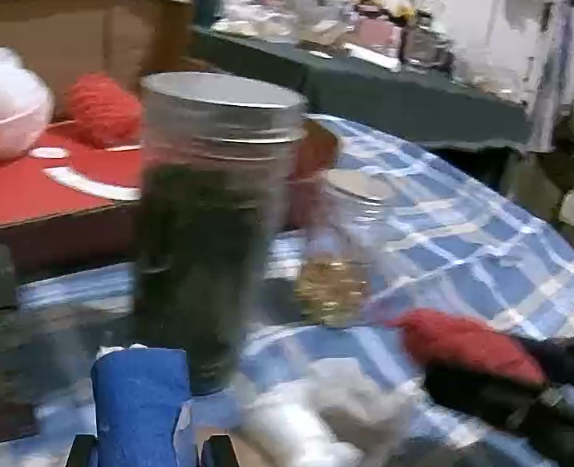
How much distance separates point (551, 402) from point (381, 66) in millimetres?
1216

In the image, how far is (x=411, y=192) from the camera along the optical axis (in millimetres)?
494

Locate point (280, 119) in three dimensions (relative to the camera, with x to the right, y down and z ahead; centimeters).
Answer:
(-0.1, -3.7, 15.9)

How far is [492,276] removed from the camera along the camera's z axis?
0.373 meters

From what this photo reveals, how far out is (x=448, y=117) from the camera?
133.0 centimetres

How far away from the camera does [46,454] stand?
153mm

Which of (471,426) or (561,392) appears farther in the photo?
(471,426)

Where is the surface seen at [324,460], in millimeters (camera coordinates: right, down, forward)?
(17, 81, 168)

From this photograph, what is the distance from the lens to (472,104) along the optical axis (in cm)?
139.7

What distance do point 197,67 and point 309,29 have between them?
2.919ft

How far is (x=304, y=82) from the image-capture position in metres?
0.934

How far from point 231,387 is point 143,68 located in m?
0.386

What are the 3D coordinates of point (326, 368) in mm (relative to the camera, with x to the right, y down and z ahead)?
(21, 64, 235)

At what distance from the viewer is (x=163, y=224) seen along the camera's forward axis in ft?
0.559

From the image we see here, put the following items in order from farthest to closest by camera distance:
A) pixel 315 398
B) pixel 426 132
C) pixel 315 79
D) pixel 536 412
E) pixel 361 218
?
pixel 426 132 > pixel 315 79 > pixel 361 218 > pixel 315 398 > pixel 536 412

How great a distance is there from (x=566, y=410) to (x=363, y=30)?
158.1 centimetres

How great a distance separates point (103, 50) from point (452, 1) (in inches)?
72.63

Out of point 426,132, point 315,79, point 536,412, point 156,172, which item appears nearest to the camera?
point 536,412

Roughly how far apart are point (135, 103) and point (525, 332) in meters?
0.370

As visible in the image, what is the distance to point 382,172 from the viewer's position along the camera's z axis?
0.519 metres

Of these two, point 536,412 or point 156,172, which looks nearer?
point 536,412

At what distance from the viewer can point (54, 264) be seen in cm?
24.5

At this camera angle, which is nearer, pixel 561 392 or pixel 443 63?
pixel 561 392
